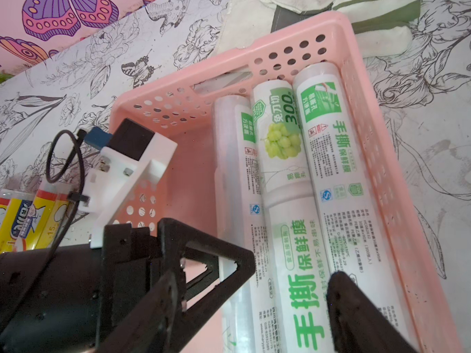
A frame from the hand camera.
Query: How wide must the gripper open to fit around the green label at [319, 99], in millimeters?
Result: Close to 32 mm.
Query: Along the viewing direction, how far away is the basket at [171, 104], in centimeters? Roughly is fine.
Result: Depth: 27 cm.
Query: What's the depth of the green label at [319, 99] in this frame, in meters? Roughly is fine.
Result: The camera is 0.21 m from the green label at [319, 99].
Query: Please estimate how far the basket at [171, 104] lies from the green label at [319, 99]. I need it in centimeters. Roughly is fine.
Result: Roughly 16 cm.
